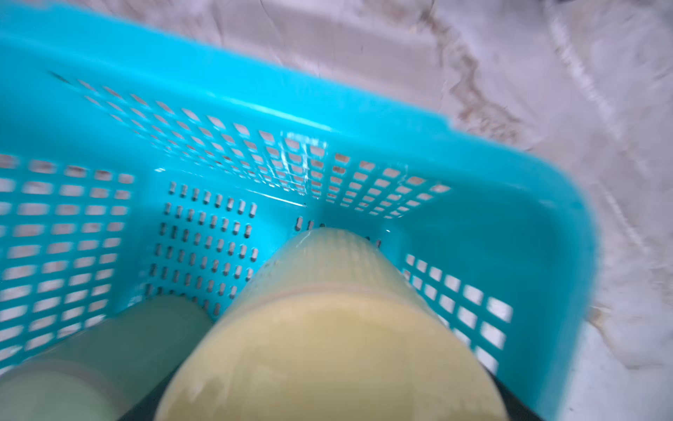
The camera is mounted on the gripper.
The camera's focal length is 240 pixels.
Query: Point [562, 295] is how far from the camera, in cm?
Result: 8.1 centimeters
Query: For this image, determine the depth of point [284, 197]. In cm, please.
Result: 17.8 centimeters
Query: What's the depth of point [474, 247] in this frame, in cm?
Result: 11.6 centimeters
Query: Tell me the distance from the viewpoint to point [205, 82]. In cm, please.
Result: 7.7 centimeters
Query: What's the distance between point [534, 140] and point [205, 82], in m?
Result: 0.228 meters
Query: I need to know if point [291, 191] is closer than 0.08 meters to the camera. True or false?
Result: false
